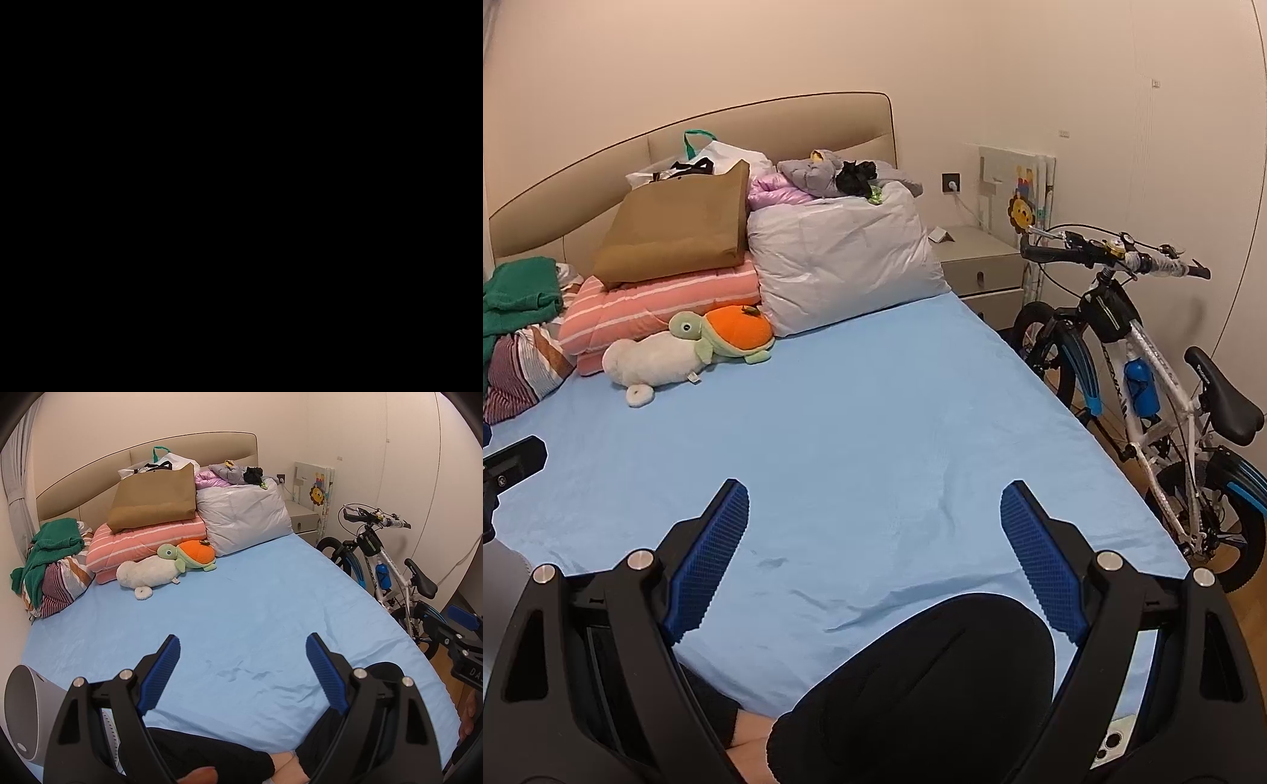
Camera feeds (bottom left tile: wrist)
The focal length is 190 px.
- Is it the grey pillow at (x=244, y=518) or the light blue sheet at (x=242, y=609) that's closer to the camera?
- Pretty sure it's the light blue sheet.
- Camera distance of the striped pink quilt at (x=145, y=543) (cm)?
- The depth is 71.5cm.
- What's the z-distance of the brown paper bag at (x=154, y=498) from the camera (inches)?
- I'd estimate 27.4in.
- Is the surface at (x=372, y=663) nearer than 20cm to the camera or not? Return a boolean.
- False
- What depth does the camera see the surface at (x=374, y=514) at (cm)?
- Depth: 61.6cm.
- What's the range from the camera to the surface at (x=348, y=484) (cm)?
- The surface at (x=348, y=484) sits about 110.3cm away.
